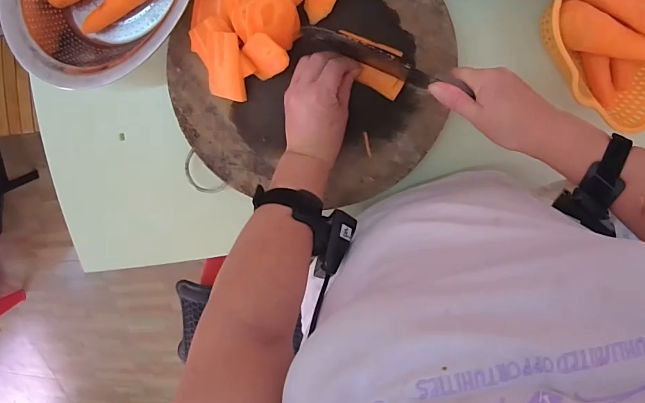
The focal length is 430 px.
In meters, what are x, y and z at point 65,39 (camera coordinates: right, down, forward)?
(-0.351, -0.194, 0.463)

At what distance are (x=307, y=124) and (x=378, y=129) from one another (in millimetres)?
103

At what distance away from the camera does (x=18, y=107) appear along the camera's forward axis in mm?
954

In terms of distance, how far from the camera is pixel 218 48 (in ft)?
1.427

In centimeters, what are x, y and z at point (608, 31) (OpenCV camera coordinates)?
(33.0, -18.5, 38.0)

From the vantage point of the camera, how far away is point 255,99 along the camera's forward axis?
481 millimetres

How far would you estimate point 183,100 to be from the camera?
0.481 meters

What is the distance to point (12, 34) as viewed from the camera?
395 mm

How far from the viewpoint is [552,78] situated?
1.645ft

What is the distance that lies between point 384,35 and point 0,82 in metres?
1.112

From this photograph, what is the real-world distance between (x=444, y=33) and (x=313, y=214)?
0.832ft

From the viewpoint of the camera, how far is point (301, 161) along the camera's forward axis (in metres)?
0.433

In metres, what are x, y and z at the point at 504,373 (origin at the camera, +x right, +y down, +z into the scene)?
(0.081, 0.084, 0.174)

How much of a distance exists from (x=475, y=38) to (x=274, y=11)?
269 millimetres

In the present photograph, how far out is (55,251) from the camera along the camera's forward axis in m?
1.399

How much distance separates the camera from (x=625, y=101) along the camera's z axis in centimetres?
47.1
